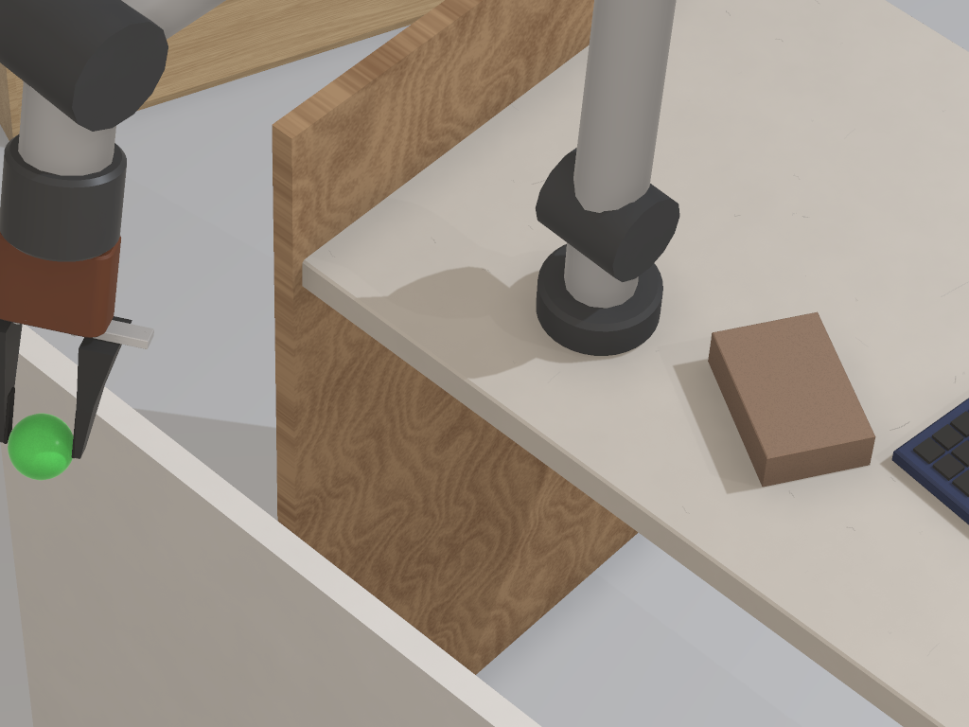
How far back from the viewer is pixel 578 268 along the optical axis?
235.1 cm

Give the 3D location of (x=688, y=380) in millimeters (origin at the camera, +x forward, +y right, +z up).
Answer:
(2378, 147, -12)

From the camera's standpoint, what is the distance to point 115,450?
85.39 inches

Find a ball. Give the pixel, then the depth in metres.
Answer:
(41, 446), 1.939 metres

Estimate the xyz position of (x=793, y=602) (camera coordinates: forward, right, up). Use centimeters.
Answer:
(225.3, 21.2, -16.4)

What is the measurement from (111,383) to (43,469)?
4.659ft

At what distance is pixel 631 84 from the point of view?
2.21 metres

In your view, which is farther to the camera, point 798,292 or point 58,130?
point 798,292

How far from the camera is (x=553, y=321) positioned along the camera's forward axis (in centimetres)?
237.9

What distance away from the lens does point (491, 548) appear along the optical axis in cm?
300.4

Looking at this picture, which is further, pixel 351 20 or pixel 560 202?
pixel 351 20

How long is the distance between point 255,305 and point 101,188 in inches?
62.99

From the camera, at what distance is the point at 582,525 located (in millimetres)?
3140

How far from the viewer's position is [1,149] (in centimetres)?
356.6

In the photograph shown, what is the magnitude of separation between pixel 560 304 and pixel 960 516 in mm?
324

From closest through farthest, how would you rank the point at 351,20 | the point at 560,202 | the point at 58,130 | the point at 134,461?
the point at 58,130 → the point at 134,461 → the point at 560,202 → the point at 351,20

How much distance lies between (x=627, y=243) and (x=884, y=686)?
1.168 ft

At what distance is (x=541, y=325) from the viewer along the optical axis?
7.872 ft
